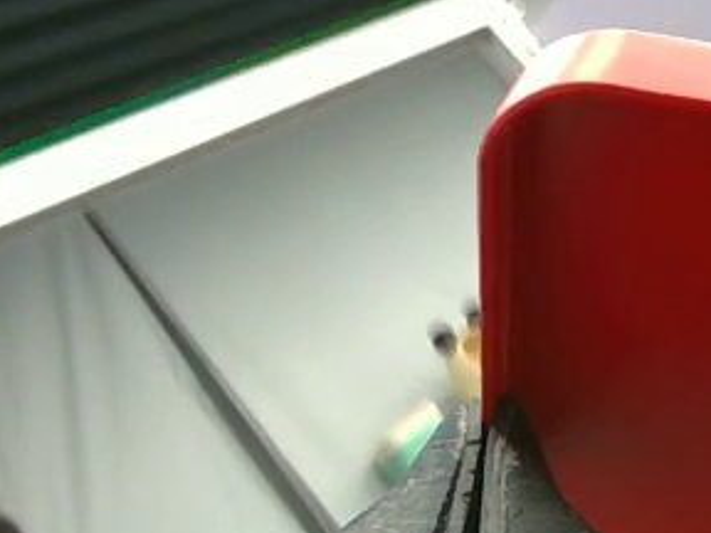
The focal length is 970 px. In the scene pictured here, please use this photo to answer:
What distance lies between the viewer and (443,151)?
4220 mm

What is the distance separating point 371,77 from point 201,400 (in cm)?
299.4

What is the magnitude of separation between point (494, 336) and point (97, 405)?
3.67 metres

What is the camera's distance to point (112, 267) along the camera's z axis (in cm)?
395.5

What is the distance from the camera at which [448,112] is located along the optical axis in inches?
169.97

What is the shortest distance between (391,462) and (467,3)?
2.67 metres

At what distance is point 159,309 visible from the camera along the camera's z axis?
12.518 ft

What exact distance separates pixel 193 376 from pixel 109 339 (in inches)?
13.14

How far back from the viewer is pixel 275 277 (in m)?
3.84

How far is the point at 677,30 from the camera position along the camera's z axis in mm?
794

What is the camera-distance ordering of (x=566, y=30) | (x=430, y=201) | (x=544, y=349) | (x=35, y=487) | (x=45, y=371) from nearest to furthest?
(x=544, y=349) → (x=566, y=30) → (x=35, y=487) → (x=45, y=371) → (x=430, y=201)

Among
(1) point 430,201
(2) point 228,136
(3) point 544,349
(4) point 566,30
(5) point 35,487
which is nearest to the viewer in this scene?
(3) point 544,349

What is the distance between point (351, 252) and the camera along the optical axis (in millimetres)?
3927

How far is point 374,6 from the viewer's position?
11.099 ft

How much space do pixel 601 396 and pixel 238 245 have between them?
12.418 feet

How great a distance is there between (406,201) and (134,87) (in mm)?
1478

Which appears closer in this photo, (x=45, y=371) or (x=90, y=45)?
(x=90, y=45)

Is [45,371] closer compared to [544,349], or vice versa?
[544,349]

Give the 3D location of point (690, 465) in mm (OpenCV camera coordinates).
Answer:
(49, 29, 137)

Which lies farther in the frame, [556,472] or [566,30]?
[566,30]

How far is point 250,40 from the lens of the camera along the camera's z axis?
3.04 metres

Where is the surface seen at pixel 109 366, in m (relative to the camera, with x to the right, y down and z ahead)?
(-0.881, 0.369, 3.733)

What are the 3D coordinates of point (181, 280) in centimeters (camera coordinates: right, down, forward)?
(-63.6, 5.4, 380.4)
